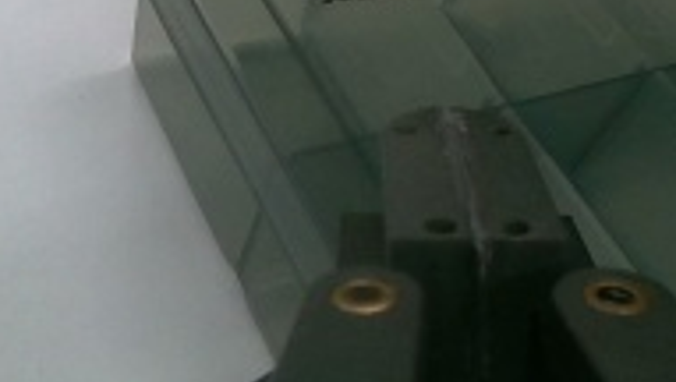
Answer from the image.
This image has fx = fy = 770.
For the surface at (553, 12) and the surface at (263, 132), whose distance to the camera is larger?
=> The surface at (553, 12).
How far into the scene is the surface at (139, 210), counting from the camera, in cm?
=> Approx. 16 cm.
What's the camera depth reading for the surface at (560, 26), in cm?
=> Approx. 18 cm.
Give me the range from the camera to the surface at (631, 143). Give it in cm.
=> Approx. 17 cm.
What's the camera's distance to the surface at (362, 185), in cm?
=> Approx. 11 cm.
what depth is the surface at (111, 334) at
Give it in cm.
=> Approx. 14 cm.
